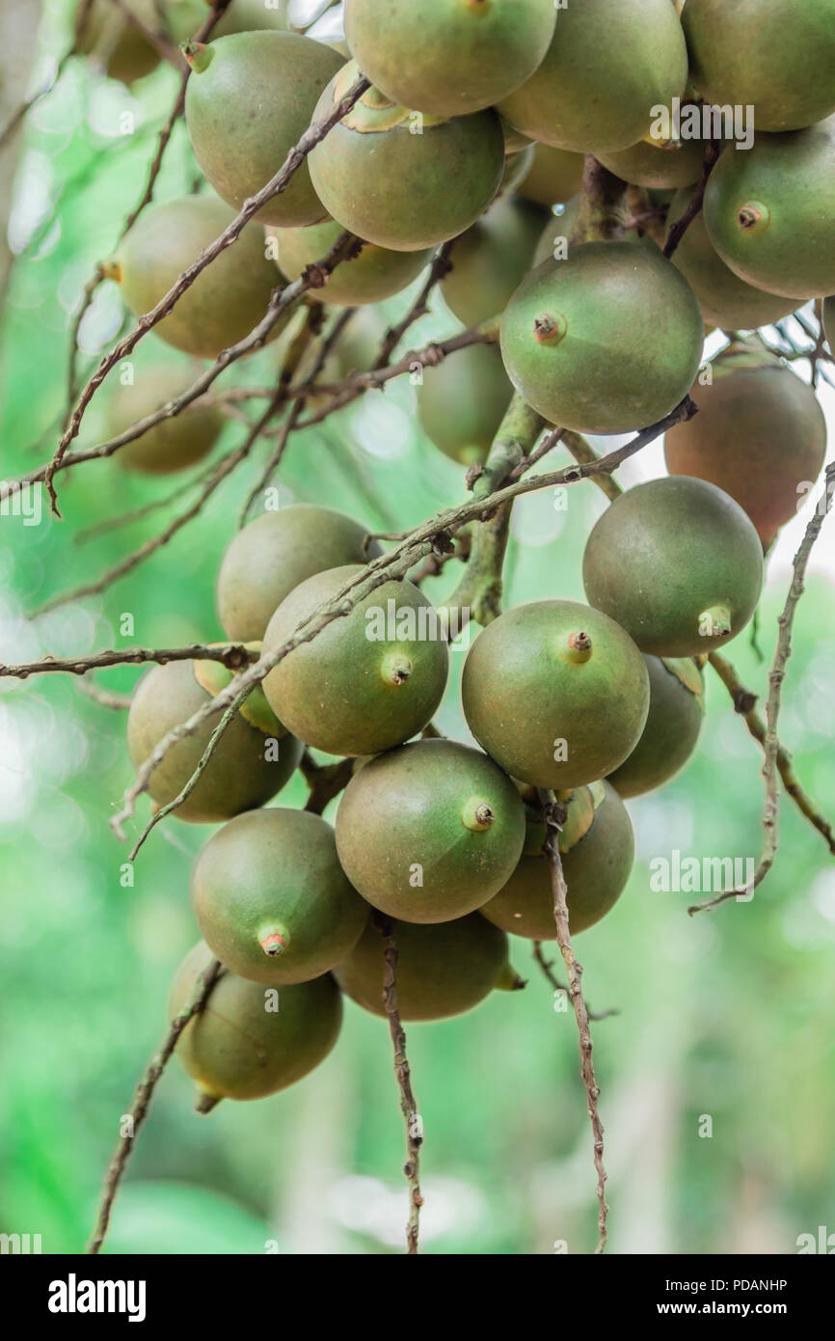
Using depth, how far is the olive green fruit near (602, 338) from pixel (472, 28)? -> Just about 73 mm.
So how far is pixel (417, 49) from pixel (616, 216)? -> It comes to 92 mm.
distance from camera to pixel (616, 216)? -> 455 mm.
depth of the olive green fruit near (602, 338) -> Estimated at 412 mm.
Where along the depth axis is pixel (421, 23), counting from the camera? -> That's 376 mm.
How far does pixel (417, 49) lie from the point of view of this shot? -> Estimated at 378 mm.
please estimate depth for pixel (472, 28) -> Its depth is about 375 mm.
